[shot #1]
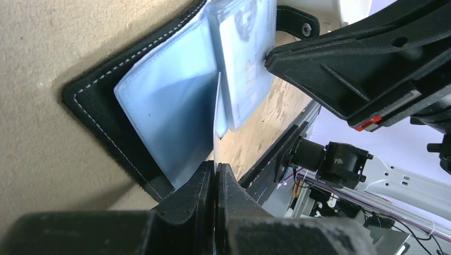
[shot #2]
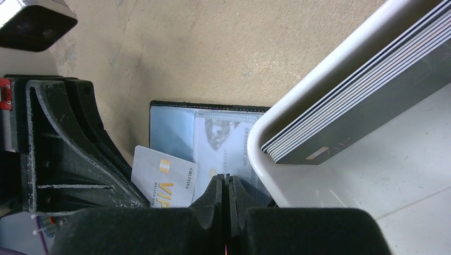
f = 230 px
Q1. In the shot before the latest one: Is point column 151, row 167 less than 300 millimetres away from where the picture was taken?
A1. Yes.

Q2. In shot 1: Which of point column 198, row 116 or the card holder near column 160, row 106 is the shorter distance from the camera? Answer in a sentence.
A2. Measured from the camera, the closer of point column 198, row 116 and the card holder near column 160, row 106 is the card holder near column 160, row 106.

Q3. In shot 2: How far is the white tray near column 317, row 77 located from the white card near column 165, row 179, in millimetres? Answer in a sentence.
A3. A straight line from the white tray near column 317, row 77 to the white card near column 165, row 179 would be 147 millimetres long.

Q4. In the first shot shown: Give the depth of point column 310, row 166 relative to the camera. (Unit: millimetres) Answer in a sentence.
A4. The estimated depth of point column 310, row 166 from the camera is 495 millimetres.

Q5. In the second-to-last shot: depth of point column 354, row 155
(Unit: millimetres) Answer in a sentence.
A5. Seen from the camera, point column 354, row 155 lies at a depth of 450 millimetres.

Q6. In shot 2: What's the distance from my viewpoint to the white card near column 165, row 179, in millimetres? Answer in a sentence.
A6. The white card near column 165, row 179 sits 187 millimetres from the camera.

